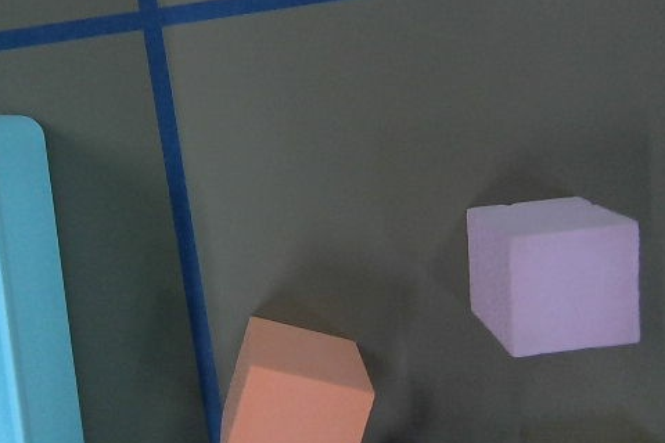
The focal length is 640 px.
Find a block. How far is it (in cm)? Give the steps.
Position in the image: (553, 262)
Opposite edges: (470, 285), (637, 267)
Size in the image = √((637 − 470)² + (285 − 267)²) = 168 px
True size ≈ 8.3 cm
Distance = focal length × true size ÷ size in the image = 640 × 8.3 ÷ 168 = 31.6 cm
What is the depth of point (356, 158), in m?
0.36
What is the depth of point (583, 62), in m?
0.36
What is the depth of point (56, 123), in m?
0.35
